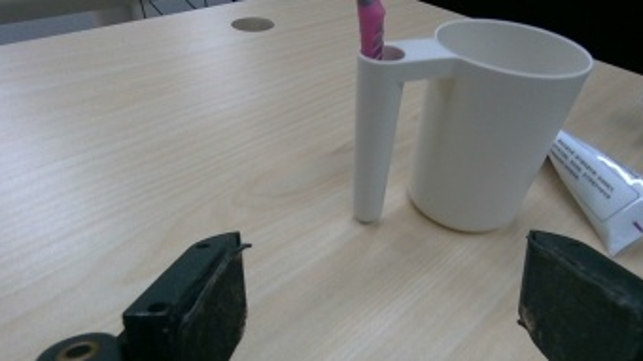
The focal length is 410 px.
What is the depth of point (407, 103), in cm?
35.8
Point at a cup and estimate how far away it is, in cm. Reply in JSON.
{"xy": [494, 123], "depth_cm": 19.0}
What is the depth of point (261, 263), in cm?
21.6
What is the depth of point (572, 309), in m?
0.079
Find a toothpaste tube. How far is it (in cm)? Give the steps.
Location: (615, 189)
Edge pixels: (590, 224), (623, 167)
Size in the image = sqrt((623 - 590)^2 + (224 - 167)^2) = 66 px
Actual size: about 3.9 cm
Distance = focal length * actual size / size in the image = 410 * 3.9 / 66 = 24.2 cm
